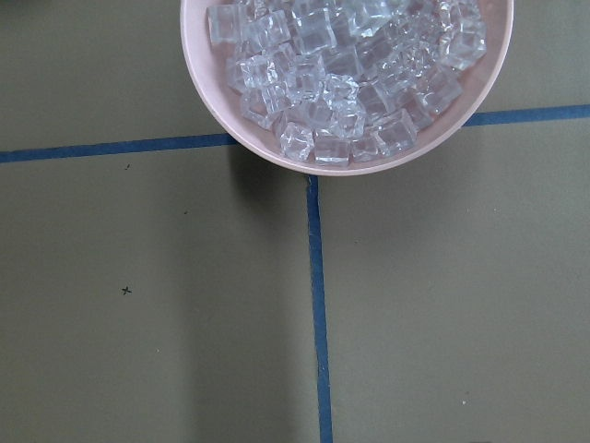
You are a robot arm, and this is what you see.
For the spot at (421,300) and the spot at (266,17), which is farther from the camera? The spot at (421,300).
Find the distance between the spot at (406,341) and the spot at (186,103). 274 millimetres.
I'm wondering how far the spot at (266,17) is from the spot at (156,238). 201 millimetres.
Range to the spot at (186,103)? 369 millimetres.
